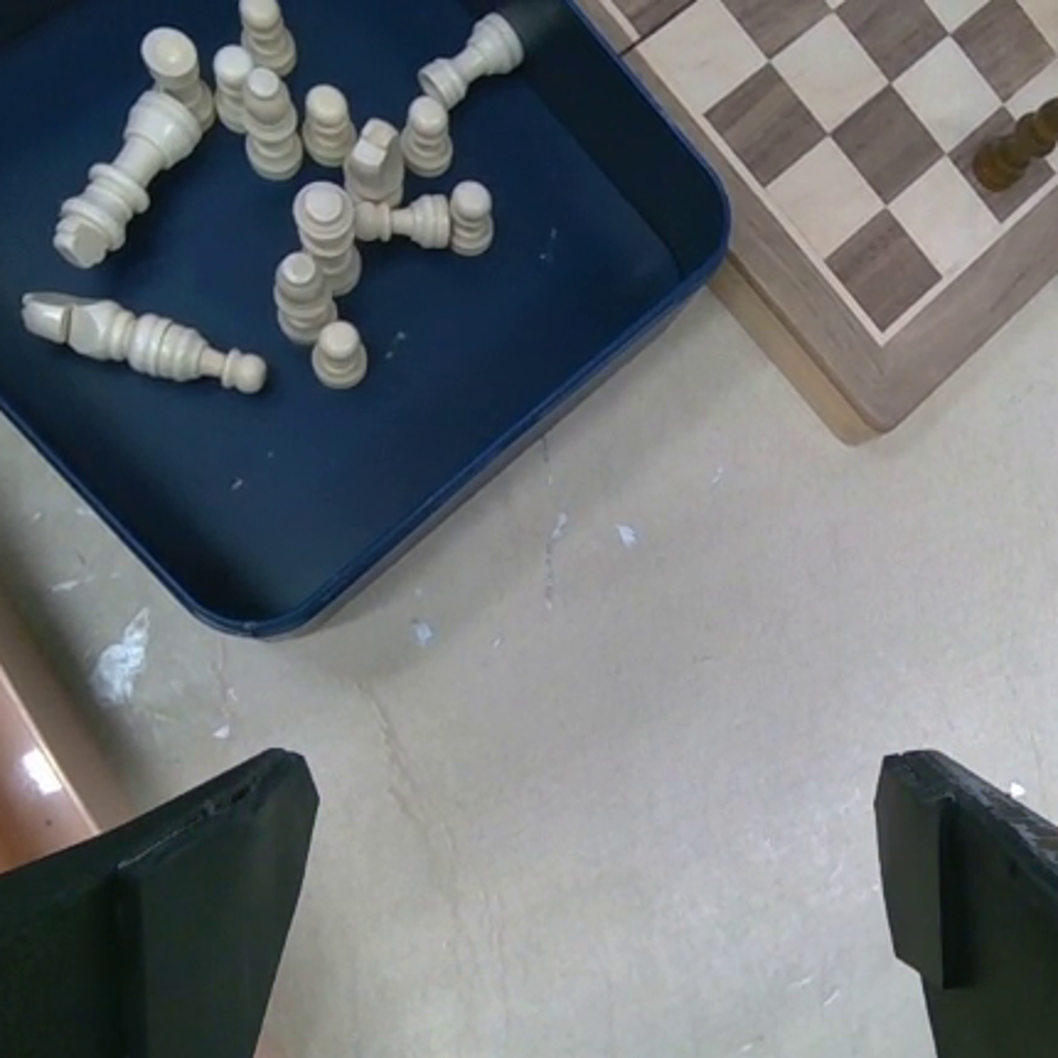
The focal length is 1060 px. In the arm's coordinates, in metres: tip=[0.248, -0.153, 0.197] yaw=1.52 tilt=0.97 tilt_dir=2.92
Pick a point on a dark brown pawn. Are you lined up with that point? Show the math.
Dark brown pawn: pixel (1027, 143)
Going straight down, the gripper lands at: (488, 745)
Offset right in the picture ≈ 0.160 m
Offset up in the picture ≈ 0.189 m
Picture right, in the arm's axes = (cos(yaw), sin(yaw)) = (cos(1.52), sin(1.52)) = (0.051, 0.999)
Picture up, in the arm's axes = (-sin(yaw), cos(yaw)) = (-0.999, 0.051)
Move = offset right · picture right + offset up · picture up = 0.160 · (0.051, 0.999) + 0.189 · (-0.999, 0.051) = (-0.181, 0.169) m
Goal = tip + move = (0.248, -0.153) + (-0.181, 0.169) = (0.067, 0.016) m
Length of the move = √((-0.181)² + 0.169²) = 0.248 m
Lined up (within 0.02 m)? 0.248 ≥ 0.02, so no
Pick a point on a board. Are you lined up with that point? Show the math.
Board: pixel (840, 94)
Going straight down, the gripper lands at: (488, 745)
Offset right in the picture ≈ 0.105 m
Offset up in the picture ≈ 0.211 m
Picture right, in the arm's axes = (cos(yaw), sin(yaw)) = (cos(1.52), sin(1.52)) = (0.051, 0.999)
Picture up, in the arm's axes = (-sin(yaw), cos(yaw)) = (-0.999, 0.051)
Move = offset right · picture right + offset up · picture up = 0.105 · (0.051, 0.999) + 0.211 · (-0.999, 0.051) = (-0.205, 0.116) m
Goal = tip + move = (0.248, -0.153) + (-0.205, 0.116) = (0.043, -0.037) m
Length of the move = √((-0.205)² + 0.116²) = 0.236 m
Lined up (within 0.02 m)? 0.236 ≥ 0.02, so no
